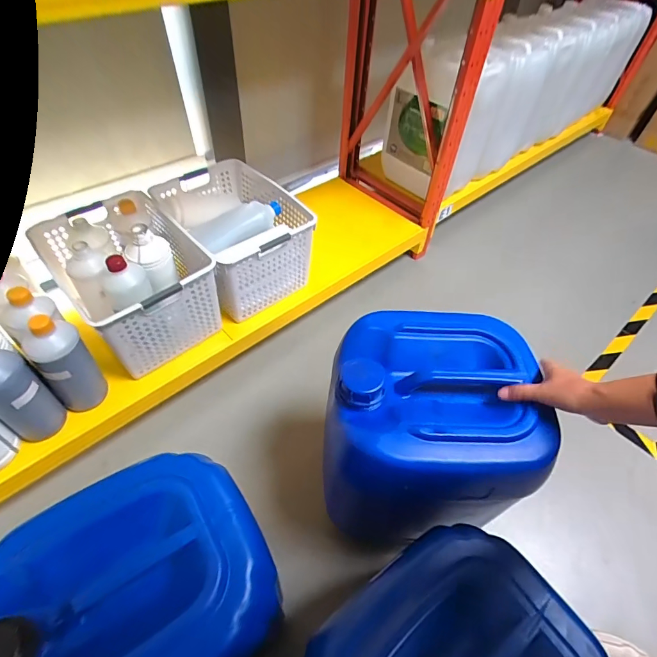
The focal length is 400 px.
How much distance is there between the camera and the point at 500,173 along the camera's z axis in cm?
156.7

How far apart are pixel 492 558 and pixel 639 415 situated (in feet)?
0.749

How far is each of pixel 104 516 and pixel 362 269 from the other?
2.862 ft

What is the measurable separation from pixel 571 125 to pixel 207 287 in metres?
1.957

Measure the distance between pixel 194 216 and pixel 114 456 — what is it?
1.896 ft

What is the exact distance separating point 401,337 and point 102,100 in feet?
2.864

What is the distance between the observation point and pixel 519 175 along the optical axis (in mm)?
1707

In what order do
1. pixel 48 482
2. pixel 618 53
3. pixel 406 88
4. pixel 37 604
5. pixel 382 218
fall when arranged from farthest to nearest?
pixel 618 53 > pixel 382 218 > pixel 406 88 > pixel 48 482 > pixel 37 604

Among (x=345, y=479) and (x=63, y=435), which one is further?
(x=63, y=435)

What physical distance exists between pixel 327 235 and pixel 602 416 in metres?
1.176

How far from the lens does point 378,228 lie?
144.3cm

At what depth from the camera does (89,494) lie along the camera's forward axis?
18.87 inches

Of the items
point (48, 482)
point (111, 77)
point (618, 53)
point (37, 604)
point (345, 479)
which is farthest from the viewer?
point (618, 53)

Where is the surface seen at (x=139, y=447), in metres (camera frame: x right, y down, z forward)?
(-0.403, 0.255, 0.850)

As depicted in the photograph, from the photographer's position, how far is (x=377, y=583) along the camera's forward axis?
0.464m

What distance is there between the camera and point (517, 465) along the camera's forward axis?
0.490 metres

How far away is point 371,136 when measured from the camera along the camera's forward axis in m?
1.615

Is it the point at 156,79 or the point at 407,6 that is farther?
the point at 407,6

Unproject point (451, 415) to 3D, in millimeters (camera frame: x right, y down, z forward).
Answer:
(166, 119, 541)

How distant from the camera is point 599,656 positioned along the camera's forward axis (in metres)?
0.410

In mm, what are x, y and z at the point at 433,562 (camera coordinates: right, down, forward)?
(120, 267, 455)

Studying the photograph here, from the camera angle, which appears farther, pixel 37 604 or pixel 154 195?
pixel 154 195

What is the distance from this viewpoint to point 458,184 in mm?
1544
